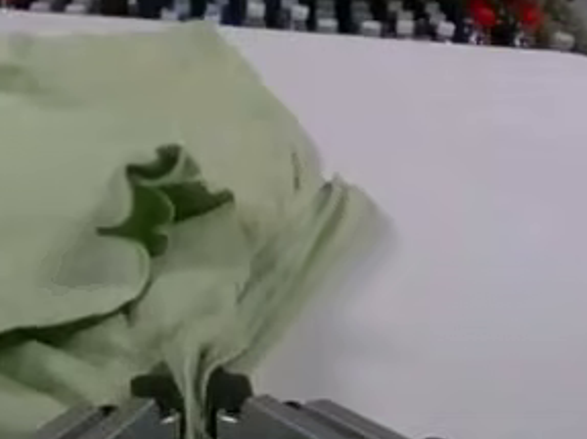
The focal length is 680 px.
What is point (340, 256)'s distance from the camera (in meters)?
0.329

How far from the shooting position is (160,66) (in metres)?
0.444

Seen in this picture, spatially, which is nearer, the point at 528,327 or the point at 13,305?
the point at 13,305

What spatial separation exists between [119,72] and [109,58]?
0.066 ft

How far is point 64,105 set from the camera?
0.393 m

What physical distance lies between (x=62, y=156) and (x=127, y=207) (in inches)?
2.89

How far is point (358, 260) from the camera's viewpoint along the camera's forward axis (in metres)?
0.327

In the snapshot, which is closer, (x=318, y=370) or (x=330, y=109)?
(x=318, y=370)

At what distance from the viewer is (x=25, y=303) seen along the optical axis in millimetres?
251

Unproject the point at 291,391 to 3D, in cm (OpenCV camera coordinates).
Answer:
(-0.2, 6.4, 25.4)

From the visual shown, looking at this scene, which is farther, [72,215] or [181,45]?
[181,45]

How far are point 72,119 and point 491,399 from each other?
262mm

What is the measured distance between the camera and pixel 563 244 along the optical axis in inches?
14.21

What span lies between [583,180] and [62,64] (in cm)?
32.3

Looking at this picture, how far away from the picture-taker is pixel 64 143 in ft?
1.170

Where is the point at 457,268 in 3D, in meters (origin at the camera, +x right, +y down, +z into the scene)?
(0.074, 0.023, 0.333)

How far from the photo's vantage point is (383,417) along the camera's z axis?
0.822 ft

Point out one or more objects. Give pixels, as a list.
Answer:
- bunched green hem (189, 348)
